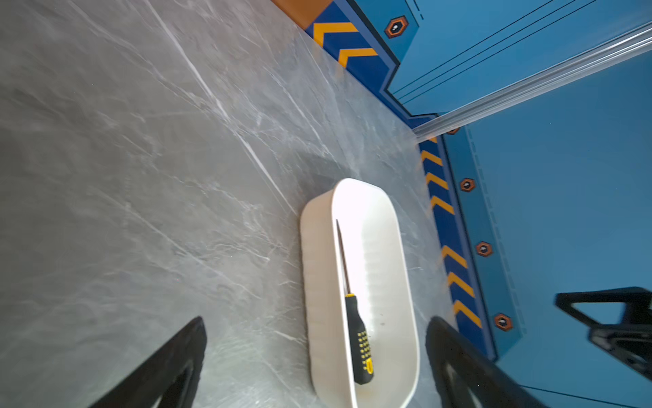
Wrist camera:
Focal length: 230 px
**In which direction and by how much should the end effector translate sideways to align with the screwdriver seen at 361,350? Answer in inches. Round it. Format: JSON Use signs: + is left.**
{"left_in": -2}

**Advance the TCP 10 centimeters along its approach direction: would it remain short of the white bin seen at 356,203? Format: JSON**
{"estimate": true}

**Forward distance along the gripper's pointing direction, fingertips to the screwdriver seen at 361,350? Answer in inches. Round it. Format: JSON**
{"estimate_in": 4}

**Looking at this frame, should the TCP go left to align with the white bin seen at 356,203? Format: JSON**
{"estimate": false}

